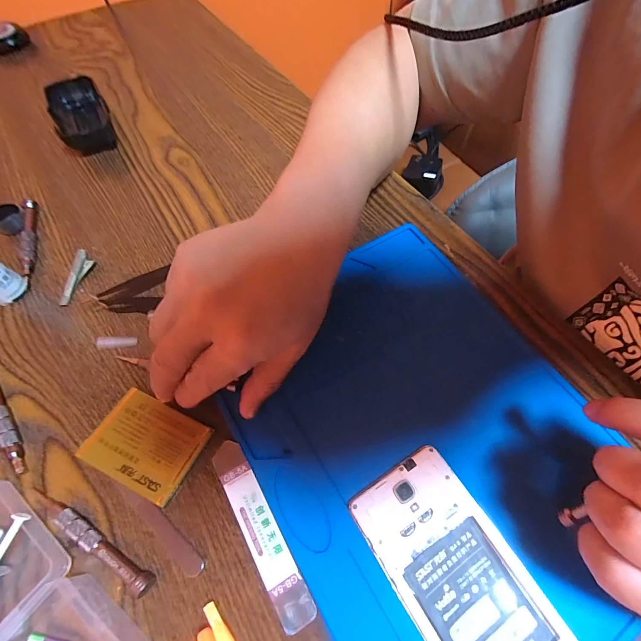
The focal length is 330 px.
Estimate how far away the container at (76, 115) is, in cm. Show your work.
Opposite edges: (69, 78), (91, 155)
True size across the view ~ 9.2 cm
Size in pixels = sqrt((91 - 69)**2 + (155 - 78)**2) = 80 px
Depth = focal length * true size / size in pixels = 330 * 9.2 / 80 = 37.9 cm
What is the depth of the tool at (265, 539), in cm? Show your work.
Opposite edges: (222, 443), (304, 627)
True size across the view ~ 12.7 cm
Size in pixels = sqrt((304 - 222)**2 + (627 - 443)**2) = 201 px
Depth = focal length * true size / size in pixels = 330 * 12.7 / 201 = 20.9 cm
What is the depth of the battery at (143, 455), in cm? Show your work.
Opposite edges: (102, 420), (188, 471)
True size across the view ~ 7.0 cm
Size in pixels = sqrt((188 - 102)**2 + (471 - 420)**2) = 100 px
Depth = focal length * true size / size in pixels = 330 * 7.0 / 100 = 23.1 cm
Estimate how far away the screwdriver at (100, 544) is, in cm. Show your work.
Opposite edges: (33, 491), (149, 590)
True size across the view ~ 9.4 cm
Size in pixels = sqrt((149 - 33)**2 + (590 - 491)**2) = 153 px
Depth = focal length * true size / size in pixels = 330 * 9.4 / 153 = 20.3 cm
